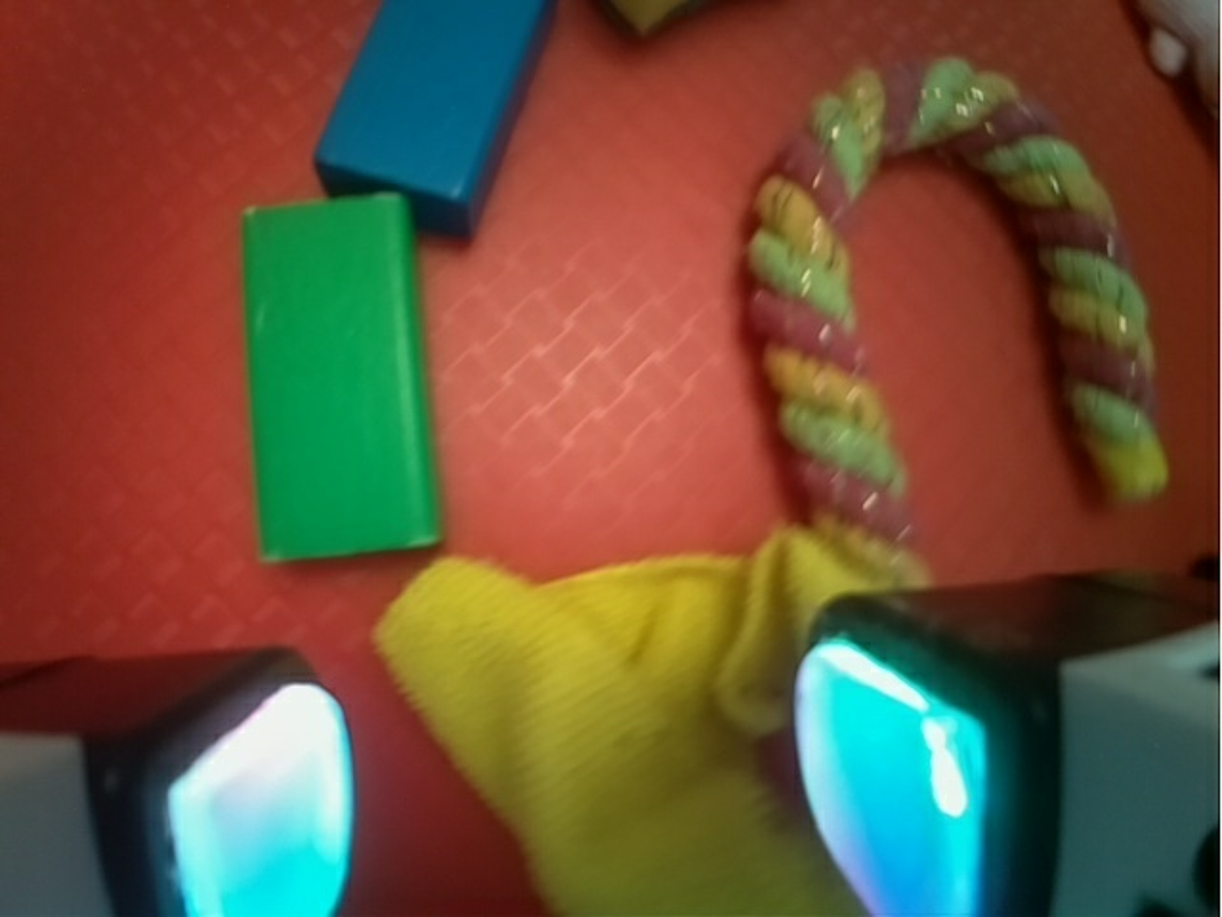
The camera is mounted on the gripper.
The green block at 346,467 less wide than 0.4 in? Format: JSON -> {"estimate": false}
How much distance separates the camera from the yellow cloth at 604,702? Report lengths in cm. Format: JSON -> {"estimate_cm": 9.1}
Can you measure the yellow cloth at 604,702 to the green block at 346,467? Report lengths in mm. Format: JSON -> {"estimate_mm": 53}
